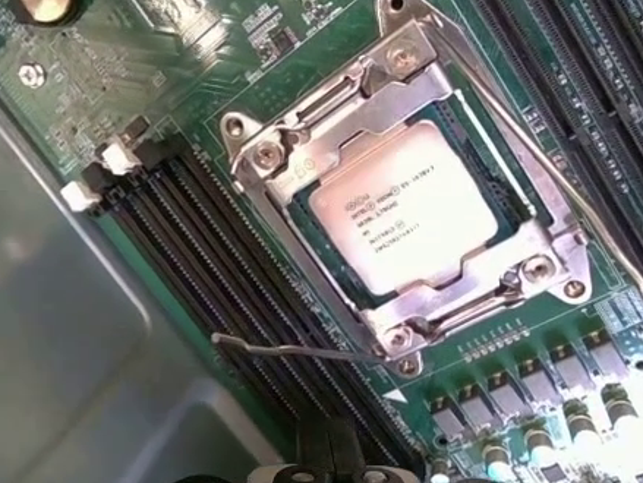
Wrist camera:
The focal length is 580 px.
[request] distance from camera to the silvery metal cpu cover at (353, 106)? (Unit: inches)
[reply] 6.3 in.
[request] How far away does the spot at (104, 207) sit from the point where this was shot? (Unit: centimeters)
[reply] 17.6 cm.
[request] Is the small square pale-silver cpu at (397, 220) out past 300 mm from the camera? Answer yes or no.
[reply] No.
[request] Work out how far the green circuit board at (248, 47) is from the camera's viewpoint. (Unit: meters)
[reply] 0.165 m.
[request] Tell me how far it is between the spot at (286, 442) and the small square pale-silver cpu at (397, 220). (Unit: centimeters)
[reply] 10.0 cm.
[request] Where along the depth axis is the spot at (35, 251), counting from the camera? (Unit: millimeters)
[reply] 169 mm.
